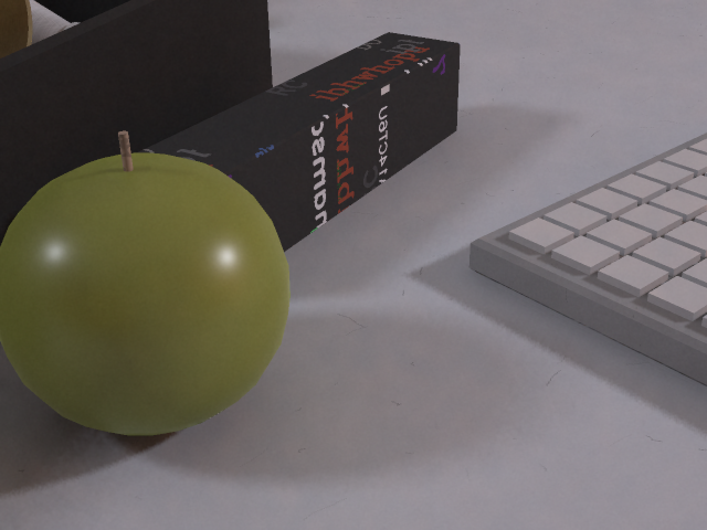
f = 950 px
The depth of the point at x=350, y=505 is 241 millimeters.
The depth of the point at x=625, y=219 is 341 millimeters.
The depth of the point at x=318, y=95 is 381 millimeters.
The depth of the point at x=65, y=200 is 236 millimeters.
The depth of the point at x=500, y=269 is 330 millimeters.
